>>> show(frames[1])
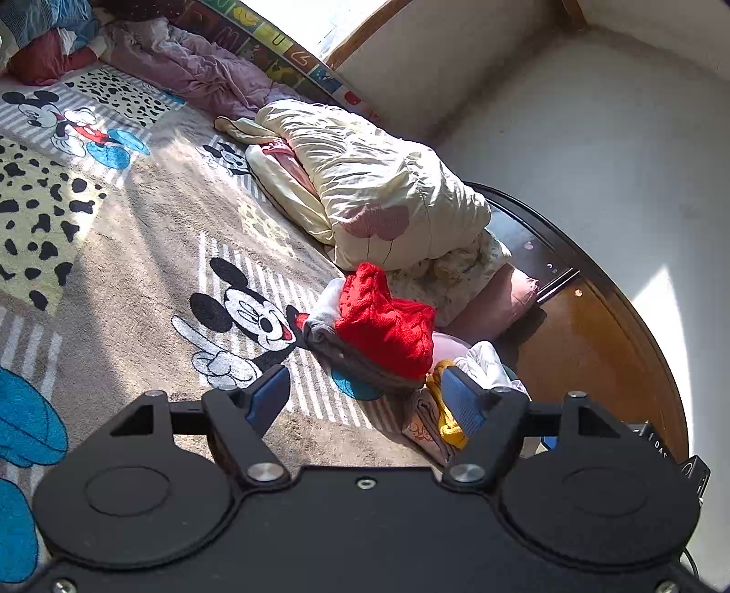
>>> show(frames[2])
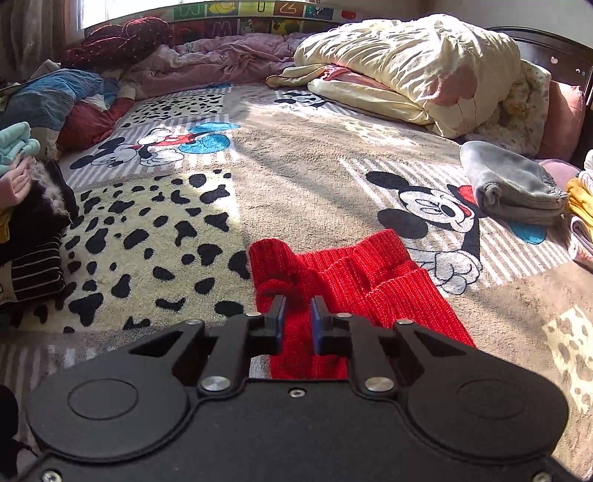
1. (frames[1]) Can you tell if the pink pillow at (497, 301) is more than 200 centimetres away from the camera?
no
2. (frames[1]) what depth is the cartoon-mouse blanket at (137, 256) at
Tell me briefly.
Close to 36.7 centimetres.
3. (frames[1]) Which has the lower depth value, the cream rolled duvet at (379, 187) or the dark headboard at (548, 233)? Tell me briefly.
The nearer one is the cream rolled duvet.
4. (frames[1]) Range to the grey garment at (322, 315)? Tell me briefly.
About 53.9 centimetres.
